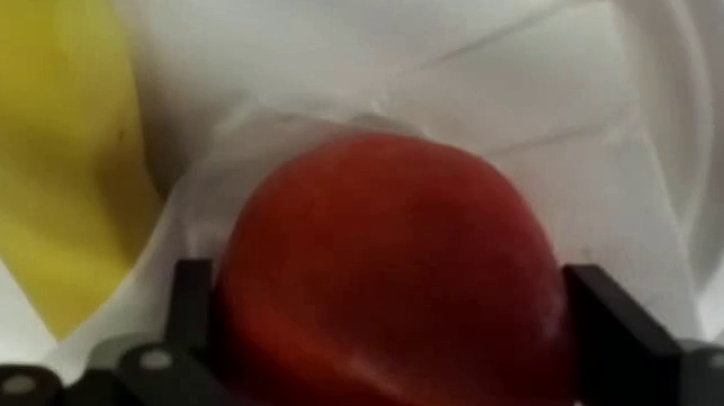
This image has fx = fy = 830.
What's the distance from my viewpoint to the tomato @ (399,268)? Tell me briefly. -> Roughly 14.4cm from the viewpoint.
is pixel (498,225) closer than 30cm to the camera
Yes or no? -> yes
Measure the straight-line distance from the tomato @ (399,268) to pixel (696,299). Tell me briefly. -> Somewhere around 8.2cm.
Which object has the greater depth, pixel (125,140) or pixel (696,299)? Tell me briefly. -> Farther: pixel (696,299)
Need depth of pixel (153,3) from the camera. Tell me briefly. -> It's about 14.6cm away.
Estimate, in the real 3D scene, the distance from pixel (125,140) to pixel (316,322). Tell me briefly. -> It's about 4.7cm.
